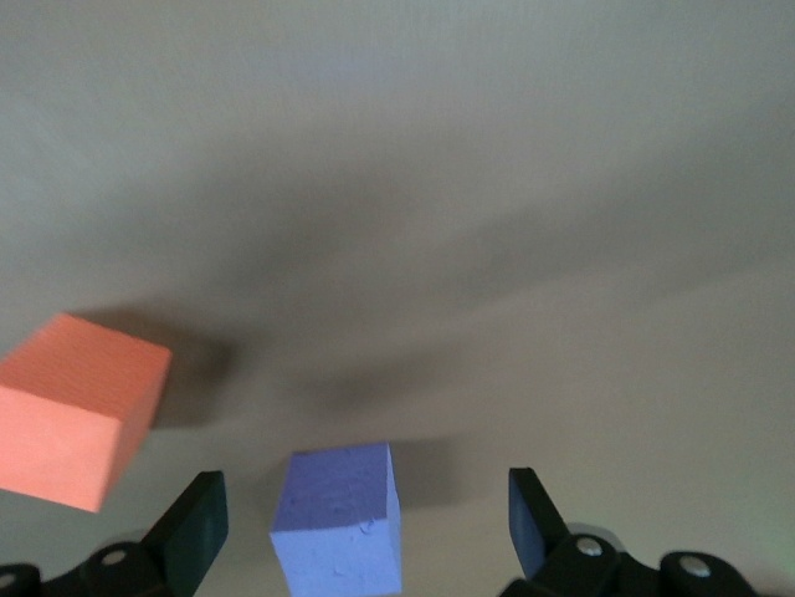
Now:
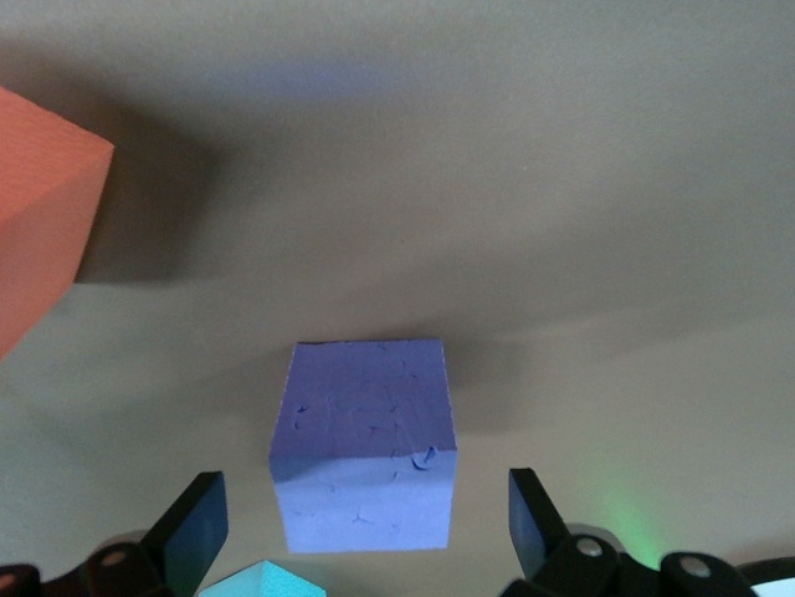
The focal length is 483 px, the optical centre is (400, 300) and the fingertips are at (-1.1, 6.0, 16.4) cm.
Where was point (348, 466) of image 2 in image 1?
[321, 536]
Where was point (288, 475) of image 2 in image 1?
[285, 546]
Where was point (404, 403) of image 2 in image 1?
[357, 490]
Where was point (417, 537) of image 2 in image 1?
[378, 584]
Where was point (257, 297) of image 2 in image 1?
[263, 427]
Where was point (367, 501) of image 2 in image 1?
[338, 560]
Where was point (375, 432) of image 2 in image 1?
[337, 511]
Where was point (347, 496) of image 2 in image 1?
[324, 558]
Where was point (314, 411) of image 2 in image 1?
[300, 500]
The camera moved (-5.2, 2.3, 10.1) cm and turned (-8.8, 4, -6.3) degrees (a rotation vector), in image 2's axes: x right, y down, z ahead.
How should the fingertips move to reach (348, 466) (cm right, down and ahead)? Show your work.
Match in image 1: (321, 536)
Lens distortion: small
Without the rotation = (321, 536) rotated by (8.8, -4, 6.3) degrees = (271, 442)
Parallax in x = 271 - 348 = -77 px
Pixels from centre = 271 - 400 = -129 px
Depth = (focal length · move right - pixels from centre · move ahead) / parallax = (483 · (-5.2) - (-129) · 10.1) / (-77) = (-2511.6 - (-1302.9)) / (-77) = -1208.7 / (-77) = 15.7 cm
Right of the camera = (x - centre x) · depth / focal length = (348 - 400) · 15.7 / 483 = -1.7 cm
Down from the camera = (y - centre y) · depth / focal length = (466 - 300) · 15.7 / 483 = 5.4 cm
From the fingertips = (right, down, depth) - fingertips = (-1.7, 5.4, 15.7) - (-1.1, 6.0, 16.4) = (-0.6, -0.6, -0.7) cm
Would closing now pinch that exact spot? yes
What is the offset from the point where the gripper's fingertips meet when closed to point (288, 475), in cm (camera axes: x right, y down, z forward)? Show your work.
Match in image 1: (285, 546)
Lens distortion: small
Without the rotation = (285, 546) rotated by (8.8, -4, 6.3) degrees = (235, 448)
Parallax in x = 235 - 288 = -53 px
Pixels from centre = 235 - 400 = -165 px
Depth = (focal length · move right - pixels from centre · move ahead) / parallax = (483 · (-5.2) - (-165) · 10.1) / (-53) = (-2511.6 - (-1666.5)) / (-53) = -845.1 / (-53) = 15.9 cm
Right of the camera = (x - centre x) · depth / focal length = (288 - 400) · 15.9 / 483 = -3.7 cm
Down from the camera = (y - centre y) · depth / focal length = (475 - 300) · 15.9 / 483 = 5.8 cm
From the fingertips = (right, down, depth) - fingertips = (-3.7, 5.8, 15.9) - (-1.1, 6.0, 16.4) = (-2.6, -0.2, -0.5) cm
Would closing now pinch that exact spot? maybe
